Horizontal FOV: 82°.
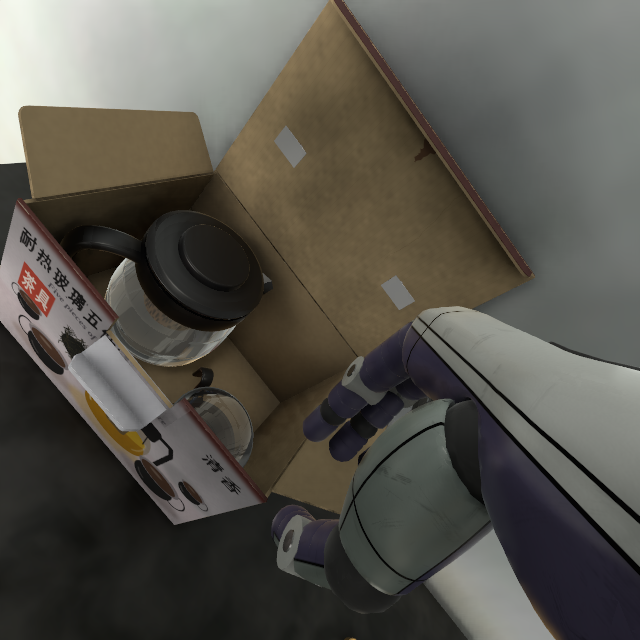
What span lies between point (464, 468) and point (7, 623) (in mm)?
274

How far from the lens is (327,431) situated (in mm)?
173

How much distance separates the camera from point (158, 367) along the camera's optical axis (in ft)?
1.049

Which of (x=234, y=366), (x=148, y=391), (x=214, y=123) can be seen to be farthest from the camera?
(x=234, y=366)

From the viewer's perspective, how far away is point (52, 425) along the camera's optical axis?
0.835 feet

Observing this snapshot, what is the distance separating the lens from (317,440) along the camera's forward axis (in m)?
0.177

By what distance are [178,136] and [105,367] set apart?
17.2 centimetres

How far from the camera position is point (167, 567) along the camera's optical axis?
262 mm

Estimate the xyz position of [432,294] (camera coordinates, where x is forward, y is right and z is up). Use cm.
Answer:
(26.3, 8.1, 1.8)

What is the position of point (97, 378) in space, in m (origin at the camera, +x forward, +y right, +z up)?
(0.200, -0.121, -0.032)

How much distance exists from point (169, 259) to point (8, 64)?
1.107ft

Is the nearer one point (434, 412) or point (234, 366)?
point (434, 412)

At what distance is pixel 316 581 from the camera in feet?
0.345

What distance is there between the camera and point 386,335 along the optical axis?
29.7 centimetres

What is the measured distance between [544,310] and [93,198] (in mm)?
300

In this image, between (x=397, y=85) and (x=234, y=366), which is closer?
(x=397, y=85)

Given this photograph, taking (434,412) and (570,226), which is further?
(570,226)

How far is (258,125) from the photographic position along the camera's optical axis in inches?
10.61

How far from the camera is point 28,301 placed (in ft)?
0.750

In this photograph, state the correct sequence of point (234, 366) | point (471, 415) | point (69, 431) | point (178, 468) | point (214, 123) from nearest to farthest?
point (471, 415)
point (178, 468)
point (69, 431)
point (214, 123)
point (234, 366)

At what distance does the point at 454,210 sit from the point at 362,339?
4.96 inches

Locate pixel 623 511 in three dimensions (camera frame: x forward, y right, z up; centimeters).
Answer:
(4.6, 3.8, -2.4)
